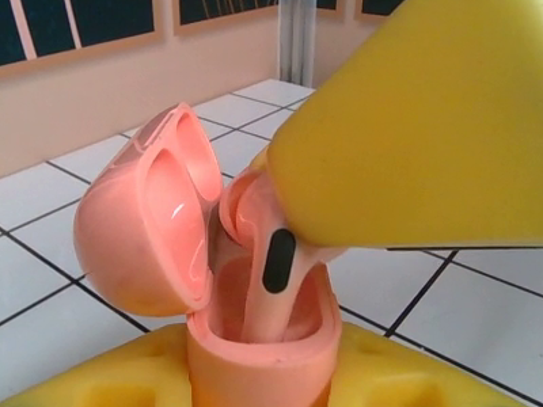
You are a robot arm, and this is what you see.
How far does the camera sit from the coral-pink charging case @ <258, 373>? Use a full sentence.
The z-distance from the camera to the coral-pink charging case @ <258, 373> is 6.7 cm.
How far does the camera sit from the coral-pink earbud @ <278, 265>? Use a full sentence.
The z-distance from the camera to the coral-pink earbud @ <278, 265> is 7.3 cm.
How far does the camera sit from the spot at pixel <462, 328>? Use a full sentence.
The z-distance from the camera to the spot at pixel <462, 328> is 36.2 cm.
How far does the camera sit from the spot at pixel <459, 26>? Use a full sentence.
The z-distance from the camera to the spot at pixel <459, 26> is 5.4 cm.
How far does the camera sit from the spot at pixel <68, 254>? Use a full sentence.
The z-distance from the camera to the spot at pixel <68, 254> is 41.9 cm.
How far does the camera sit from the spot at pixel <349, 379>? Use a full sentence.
The z-distance from the camera to the spot at pixel <349, 379> is 7.3 cm.
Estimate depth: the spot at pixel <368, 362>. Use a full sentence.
Measured from the camera, the spot at pixel <368, 362> is 7.6 cm away.
